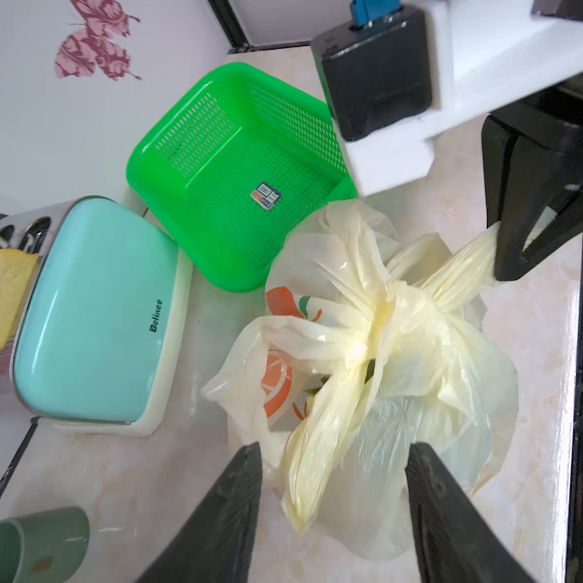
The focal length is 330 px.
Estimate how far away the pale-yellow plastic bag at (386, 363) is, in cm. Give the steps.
Real size ≈ 15.4 cm
Endpoints: (295, 527), (449, 252)
Apparent size = √((449 − 295)² + (527 − 252)²) = 315 px
Depth = focal length × real size ÷ apparent size = 330 × 15.4 ÷ 315 = 16.1 cm
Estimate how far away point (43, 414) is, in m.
0.324
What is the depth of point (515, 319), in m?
0.370
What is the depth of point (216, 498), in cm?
7.2
